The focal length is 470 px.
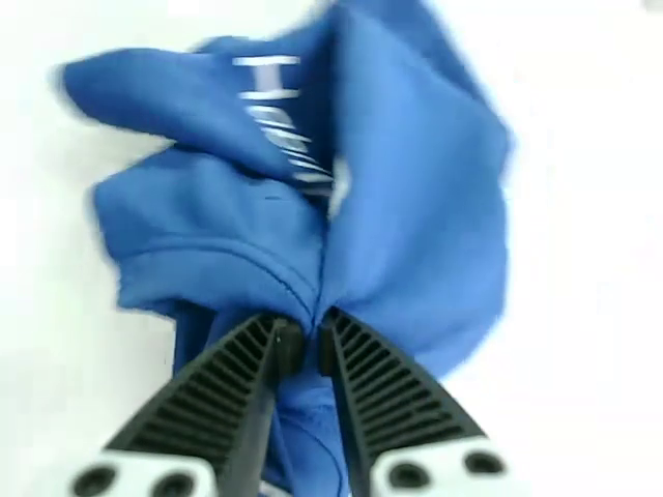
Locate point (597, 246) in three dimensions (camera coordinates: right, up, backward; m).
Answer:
(0.130, 0.001, -0.228)

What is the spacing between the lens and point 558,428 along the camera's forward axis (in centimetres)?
24.0

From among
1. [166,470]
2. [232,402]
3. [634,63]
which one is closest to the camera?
[166,470]

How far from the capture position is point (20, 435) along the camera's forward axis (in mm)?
279

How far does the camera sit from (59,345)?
270 millimetres

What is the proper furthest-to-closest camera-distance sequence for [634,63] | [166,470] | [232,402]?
[634,63]
[232,402]
[166,470]

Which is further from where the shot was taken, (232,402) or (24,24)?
(24,24)

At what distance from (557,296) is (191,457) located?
0.205 metres

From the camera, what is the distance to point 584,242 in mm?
229

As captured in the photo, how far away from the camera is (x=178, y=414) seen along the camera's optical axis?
0.288ft

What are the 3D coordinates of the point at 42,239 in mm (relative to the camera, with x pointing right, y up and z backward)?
(-162, 5, -264)

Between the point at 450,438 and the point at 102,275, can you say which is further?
the point at 102,275

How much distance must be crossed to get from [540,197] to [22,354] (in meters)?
0.299

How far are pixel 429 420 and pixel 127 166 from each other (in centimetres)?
22.4

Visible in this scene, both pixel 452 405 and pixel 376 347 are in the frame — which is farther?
pixel 376 347

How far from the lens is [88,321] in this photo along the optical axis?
266 mm

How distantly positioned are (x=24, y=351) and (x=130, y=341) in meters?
0.067

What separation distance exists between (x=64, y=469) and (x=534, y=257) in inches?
8.50

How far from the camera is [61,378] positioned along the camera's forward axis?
272 mm

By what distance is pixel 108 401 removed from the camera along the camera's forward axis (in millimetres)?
270

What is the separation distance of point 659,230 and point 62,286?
313 mm

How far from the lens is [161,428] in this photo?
0.277ft

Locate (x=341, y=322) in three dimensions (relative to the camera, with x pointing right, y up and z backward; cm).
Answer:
(0.3, -2.0, -12.4)
